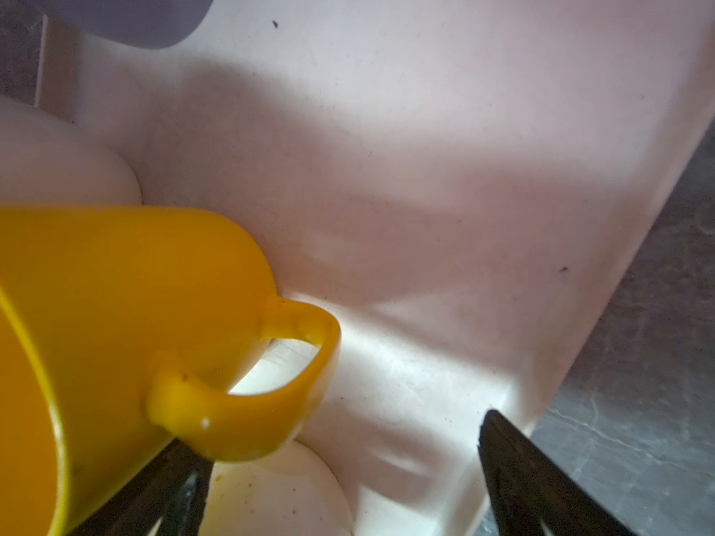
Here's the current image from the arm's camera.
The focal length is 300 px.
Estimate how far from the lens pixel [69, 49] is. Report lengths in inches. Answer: 5.9 in, roughly.
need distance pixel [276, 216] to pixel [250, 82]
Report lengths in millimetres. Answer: The distance is about 57 mm.
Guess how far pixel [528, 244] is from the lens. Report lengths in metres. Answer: Around 0.122 m.
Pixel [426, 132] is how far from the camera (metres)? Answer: Roughly 0.122 m.
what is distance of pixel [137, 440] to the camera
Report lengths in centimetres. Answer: Around 6.6 cm.
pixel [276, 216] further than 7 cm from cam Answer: yes
